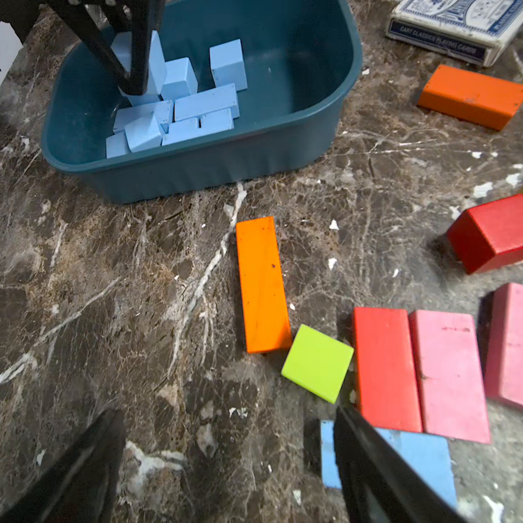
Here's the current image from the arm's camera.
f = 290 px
In this image, the small lime-green cube located at (319,356) sits on the gripper's right.
Laterally, the red block located at (386,380) lies away from the gripper tips by 8.9 cm to the right.
Along where the gripper points, the separation between its tips and the red block located at (386,380) is 5.2 cm.
